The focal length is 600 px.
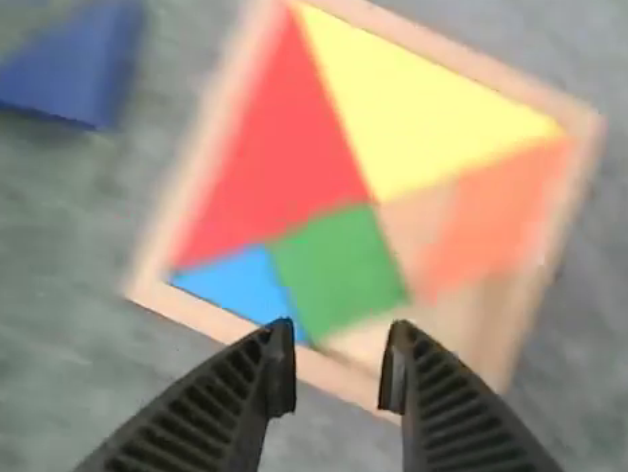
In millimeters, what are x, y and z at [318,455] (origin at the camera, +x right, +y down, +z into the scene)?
(1, 72, 199)

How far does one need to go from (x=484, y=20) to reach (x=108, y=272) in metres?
0.154

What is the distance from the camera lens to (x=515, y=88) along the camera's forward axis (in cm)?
20.0

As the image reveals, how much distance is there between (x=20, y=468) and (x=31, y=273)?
62 mm

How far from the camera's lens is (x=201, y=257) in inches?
7.62

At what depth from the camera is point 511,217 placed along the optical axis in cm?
19.7

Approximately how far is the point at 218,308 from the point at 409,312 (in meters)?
0.063

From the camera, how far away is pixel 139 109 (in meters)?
0.205

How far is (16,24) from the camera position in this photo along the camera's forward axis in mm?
206

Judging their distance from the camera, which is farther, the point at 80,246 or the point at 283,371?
the point at 80,246

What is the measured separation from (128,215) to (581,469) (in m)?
0.174

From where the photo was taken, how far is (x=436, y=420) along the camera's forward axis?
0.097 m

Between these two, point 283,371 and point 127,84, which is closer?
point 283,371

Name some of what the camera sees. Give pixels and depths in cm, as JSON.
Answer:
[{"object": "green square", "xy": [338, 269], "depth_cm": 19.3}, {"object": "square wooden tray", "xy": [580, 136], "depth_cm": 20.0}, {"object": "dark blue triangle", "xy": [67, 61], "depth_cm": 19.8}, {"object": "red triangle", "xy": [281, 155], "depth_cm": 19.6}, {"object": "yellow triangle", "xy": [418, 108], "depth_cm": 19.8}]

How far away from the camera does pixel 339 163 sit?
0.196 meters

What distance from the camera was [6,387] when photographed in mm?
198

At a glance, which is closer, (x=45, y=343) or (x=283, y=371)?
(x=283, y=371)

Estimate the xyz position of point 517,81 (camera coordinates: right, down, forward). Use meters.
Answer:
(0.068, -0.052, 0.200)
